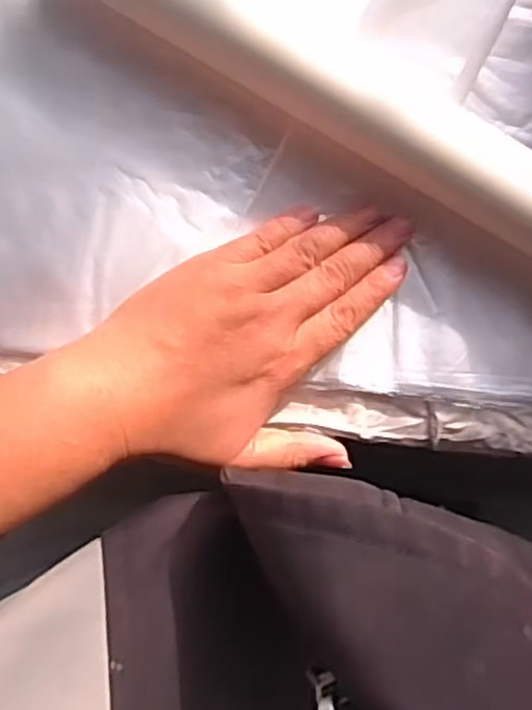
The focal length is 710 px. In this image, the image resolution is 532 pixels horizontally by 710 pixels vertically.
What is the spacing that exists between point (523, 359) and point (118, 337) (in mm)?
187

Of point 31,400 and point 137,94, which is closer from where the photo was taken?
point 31,400

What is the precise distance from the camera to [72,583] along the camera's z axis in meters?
0.232

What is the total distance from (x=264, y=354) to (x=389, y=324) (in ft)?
0.218

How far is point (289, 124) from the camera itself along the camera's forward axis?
315mm

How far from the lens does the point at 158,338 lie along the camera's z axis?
0.295 metres

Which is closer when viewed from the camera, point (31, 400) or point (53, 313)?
point (31, 400)

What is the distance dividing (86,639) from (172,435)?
9.7 centimetres

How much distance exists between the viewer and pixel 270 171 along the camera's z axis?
0.318m

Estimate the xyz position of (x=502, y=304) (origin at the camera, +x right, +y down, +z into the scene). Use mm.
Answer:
(112, -25, 330)

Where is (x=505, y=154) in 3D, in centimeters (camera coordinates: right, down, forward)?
(10.5, -8.9, 29.7)

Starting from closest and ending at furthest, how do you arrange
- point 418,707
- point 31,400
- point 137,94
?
1. point 418,707
2. point 31,400
3. point 137,94

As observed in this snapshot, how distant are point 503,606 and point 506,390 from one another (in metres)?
0.196

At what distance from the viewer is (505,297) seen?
12.98 inches

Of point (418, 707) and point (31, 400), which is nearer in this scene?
point (418, 707)

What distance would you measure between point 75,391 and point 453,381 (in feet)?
0.556

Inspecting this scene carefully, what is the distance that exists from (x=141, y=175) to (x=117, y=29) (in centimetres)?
6.5

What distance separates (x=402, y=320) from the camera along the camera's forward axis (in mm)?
330

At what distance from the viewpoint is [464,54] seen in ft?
0.999

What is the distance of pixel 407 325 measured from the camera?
330 mm

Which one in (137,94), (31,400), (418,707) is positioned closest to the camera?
(418,707)

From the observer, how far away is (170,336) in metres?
0.296

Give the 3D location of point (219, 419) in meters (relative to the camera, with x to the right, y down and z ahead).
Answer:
(-0.018, 0.024, 0.304)
